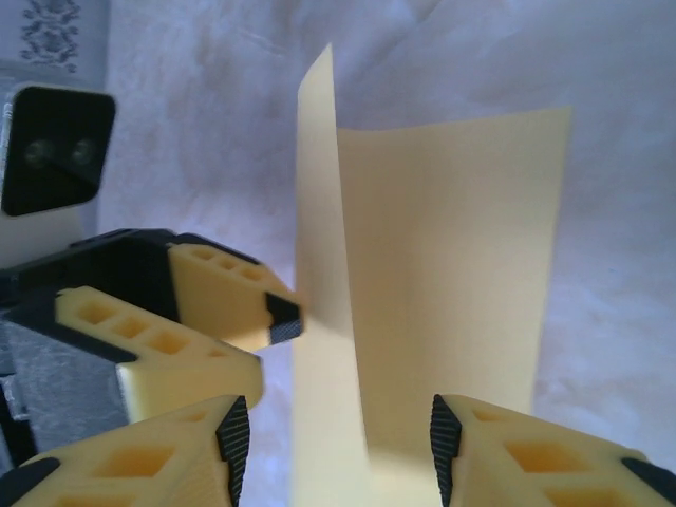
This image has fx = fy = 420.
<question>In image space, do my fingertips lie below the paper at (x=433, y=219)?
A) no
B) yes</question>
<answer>B) yes</answer>
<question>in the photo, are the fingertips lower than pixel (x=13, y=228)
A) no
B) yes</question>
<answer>B) yes</answer>
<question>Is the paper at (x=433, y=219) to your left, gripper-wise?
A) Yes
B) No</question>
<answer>B) No</answer>
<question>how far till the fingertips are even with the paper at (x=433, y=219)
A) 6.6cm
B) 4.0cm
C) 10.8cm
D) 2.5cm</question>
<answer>C) 10.8cm</answer>
